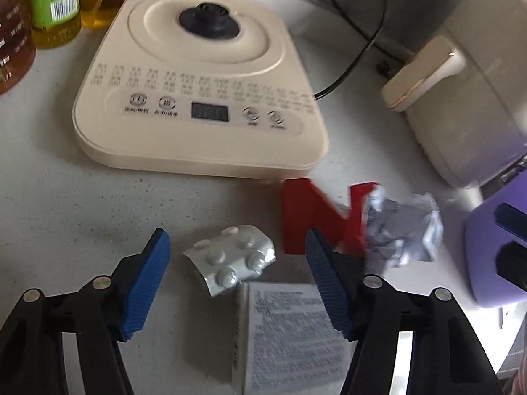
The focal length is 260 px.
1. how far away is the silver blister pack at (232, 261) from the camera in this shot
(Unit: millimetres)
122 millimetres
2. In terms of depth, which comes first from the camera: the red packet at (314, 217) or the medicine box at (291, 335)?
the medicine box
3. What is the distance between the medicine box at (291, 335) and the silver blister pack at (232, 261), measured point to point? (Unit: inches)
2.0 inches
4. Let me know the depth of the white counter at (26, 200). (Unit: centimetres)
11.7 centimetres
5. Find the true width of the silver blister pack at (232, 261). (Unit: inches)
1.1 inches
